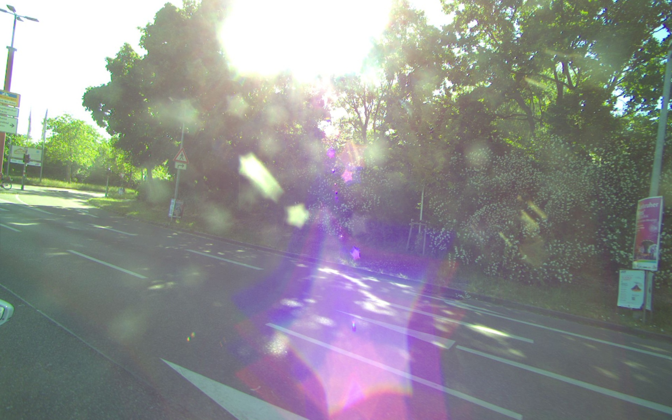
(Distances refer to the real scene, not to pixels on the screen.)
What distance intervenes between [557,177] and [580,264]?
119 inches

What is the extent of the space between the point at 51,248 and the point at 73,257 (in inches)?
45.5

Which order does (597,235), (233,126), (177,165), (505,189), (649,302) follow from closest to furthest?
(649,302) → (597,235) → (505,189) → (233,126) → (177,165)

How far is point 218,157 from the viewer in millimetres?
18363

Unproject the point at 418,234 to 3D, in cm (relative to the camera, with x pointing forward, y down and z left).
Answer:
(1506, 62, -352)

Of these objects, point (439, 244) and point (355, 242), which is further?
point (355, 242)

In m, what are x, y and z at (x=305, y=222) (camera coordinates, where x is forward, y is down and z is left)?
(17.62, 0.17, 1.65)

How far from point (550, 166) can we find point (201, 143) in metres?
17.1

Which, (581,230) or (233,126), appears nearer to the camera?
(581,230)

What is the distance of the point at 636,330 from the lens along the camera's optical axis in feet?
23.8

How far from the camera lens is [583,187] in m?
11.5

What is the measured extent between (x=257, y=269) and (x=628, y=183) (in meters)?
11.9

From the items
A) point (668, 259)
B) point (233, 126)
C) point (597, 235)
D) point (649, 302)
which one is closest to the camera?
point (649, 302)

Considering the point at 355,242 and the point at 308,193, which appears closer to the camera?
the point at 355,242

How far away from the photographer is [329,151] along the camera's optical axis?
2005cm

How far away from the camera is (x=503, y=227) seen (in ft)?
39.0

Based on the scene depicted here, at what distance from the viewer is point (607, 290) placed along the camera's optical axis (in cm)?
1032

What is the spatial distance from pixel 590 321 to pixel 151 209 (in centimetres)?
2421

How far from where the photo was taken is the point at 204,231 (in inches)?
593

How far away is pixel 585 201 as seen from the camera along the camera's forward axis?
11.6m

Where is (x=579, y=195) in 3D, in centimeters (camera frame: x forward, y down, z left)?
(1160, -77, -813)

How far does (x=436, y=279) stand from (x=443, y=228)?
9.39ft

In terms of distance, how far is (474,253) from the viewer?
13.4 meters
